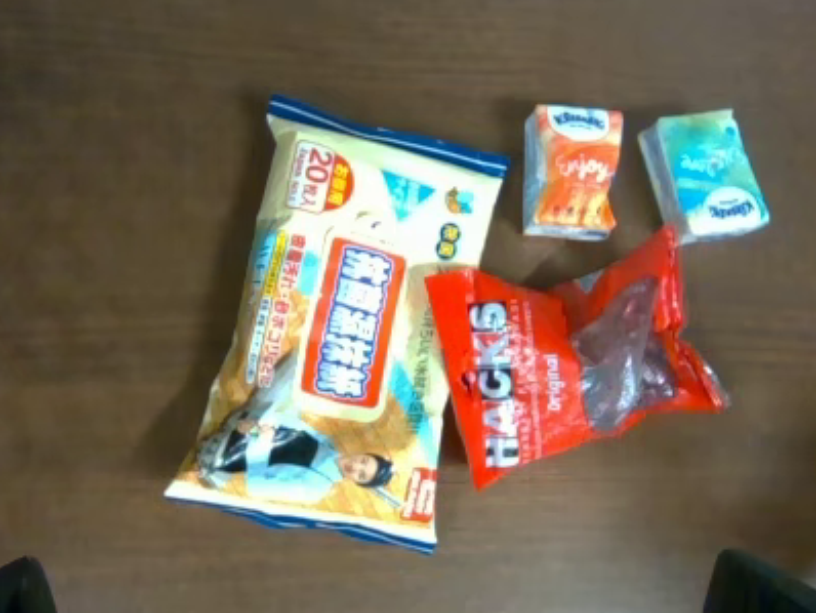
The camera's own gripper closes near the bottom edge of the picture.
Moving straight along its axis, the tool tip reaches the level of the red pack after 24.3 centimeters.
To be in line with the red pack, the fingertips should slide 9.7 centimeters right.
